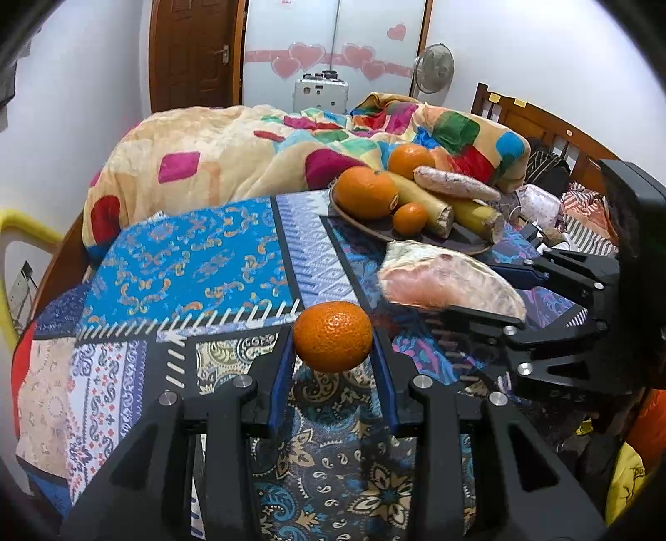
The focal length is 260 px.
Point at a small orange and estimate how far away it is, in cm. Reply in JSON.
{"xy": [331, 333], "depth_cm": 10.2}
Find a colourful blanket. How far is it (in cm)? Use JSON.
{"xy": [183, 160], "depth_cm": 43.0}
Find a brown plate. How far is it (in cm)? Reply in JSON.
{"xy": [463, 241], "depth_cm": 24.7}
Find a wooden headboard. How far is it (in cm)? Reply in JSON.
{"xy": [525, 119], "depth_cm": 96.3}
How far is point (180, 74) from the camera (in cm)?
156.6
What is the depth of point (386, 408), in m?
0.075
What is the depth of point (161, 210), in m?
0.408
